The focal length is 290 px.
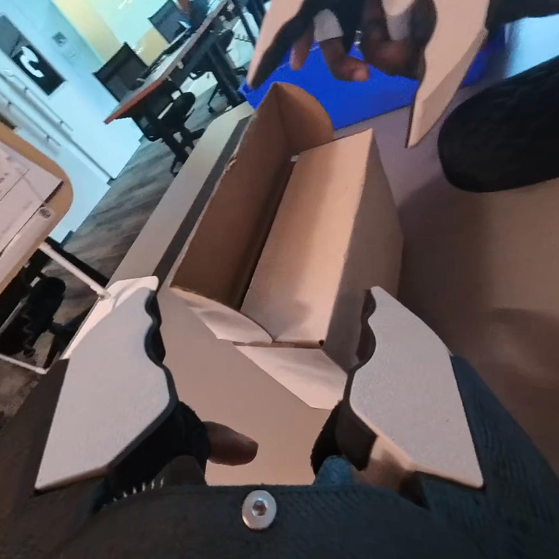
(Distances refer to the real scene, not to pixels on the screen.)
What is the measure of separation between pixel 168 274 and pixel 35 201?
184 mm

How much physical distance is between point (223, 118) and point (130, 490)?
0.871 metres

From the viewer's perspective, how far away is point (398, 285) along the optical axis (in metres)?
0.243

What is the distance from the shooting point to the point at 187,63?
2284 mm

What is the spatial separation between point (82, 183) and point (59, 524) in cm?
532.5

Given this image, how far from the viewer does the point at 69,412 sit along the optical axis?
64 mm

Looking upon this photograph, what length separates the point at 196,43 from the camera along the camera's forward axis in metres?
2.395

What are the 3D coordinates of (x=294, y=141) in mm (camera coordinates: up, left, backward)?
(95, -9, -219)

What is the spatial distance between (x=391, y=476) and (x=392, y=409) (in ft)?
0.047

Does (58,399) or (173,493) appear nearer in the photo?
(173,493)

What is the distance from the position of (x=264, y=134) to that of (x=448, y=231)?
16.6 centimetres

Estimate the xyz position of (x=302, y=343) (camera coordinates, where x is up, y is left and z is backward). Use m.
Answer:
(-0.029, -0.009, -0.127)

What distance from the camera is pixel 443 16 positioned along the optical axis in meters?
0.165

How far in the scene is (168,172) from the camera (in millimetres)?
3393

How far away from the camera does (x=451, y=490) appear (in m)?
0.054

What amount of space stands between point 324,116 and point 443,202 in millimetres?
139

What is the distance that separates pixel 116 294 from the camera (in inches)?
19.38

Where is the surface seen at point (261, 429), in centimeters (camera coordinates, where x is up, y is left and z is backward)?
(-11.9, 1.5, -22.2)

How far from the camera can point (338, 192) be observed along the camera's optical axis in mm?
177
